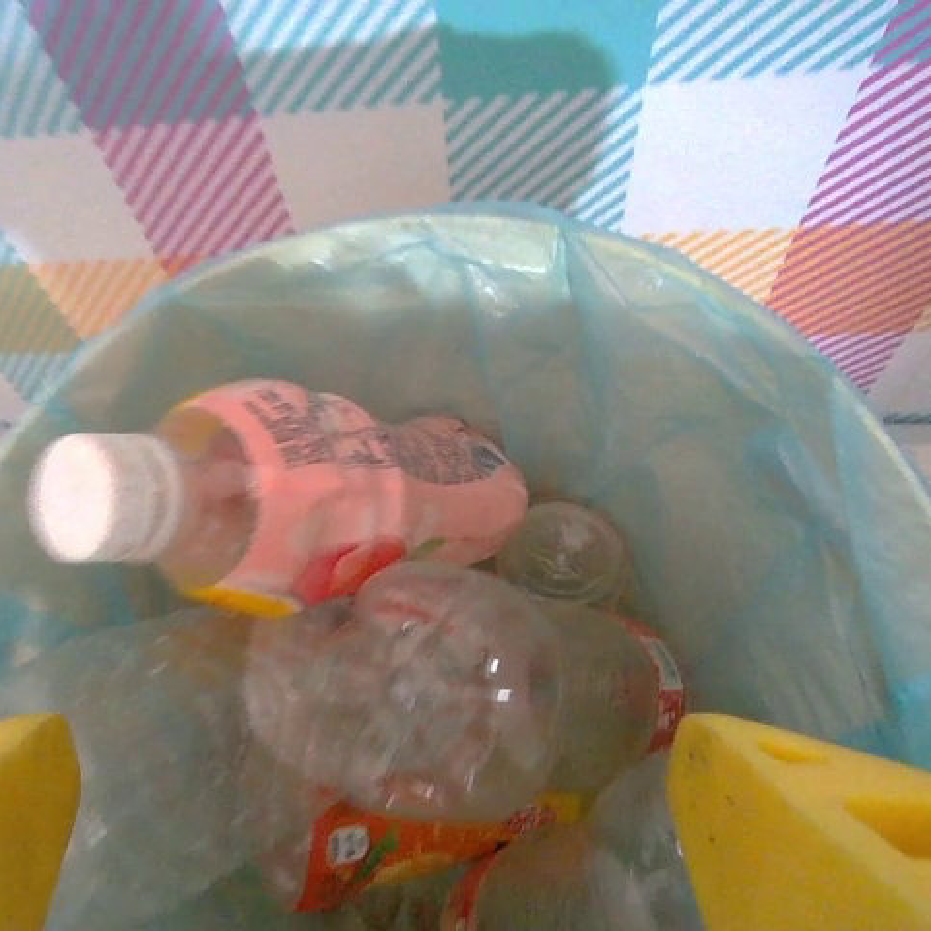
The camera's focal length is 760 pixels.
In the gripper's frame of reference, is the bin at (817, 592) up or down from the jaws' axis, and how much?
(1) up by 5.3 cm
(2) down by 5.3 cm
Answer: (2) down by 5.3 cm
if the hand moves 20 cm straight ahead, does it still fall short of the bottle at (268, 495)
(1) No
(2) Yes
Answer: (1) No
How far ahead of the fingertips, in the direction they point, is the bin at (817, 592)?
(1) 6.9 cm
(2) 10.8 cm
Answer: (2) 10.8 cm
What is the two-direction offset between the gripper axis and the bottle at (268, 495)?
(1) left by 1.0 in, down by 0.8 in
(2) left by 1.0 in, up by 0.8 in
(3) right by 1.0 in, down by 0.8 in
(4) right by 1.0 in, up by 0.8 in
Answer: (1) left by 1.0 in, down by 0.8 in
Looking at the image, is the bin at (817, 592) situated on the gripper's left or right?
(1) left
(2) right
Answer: (2) right
